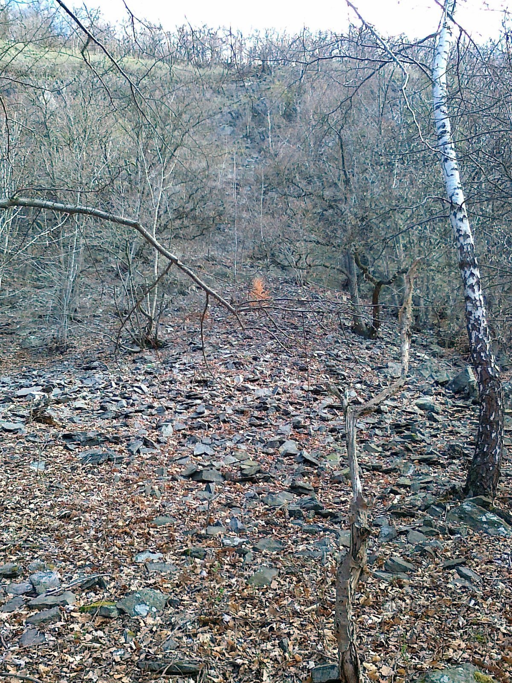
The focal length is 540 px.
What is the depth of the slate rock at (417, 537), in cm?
467.6
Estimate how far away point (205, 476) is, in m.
5.95
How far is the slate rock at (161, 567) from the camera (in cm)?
412.5
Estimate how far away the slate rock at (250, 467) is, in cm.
620.3
